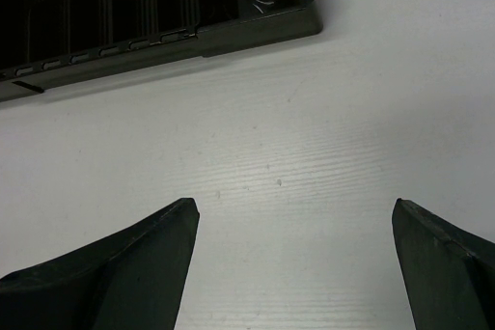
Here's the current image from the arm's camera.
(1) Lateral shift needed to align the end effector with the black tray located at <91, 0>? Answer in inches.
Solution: 7.6 in to the left.
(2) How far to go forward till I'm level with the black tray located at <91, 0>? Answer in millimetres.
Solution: 260 mm.
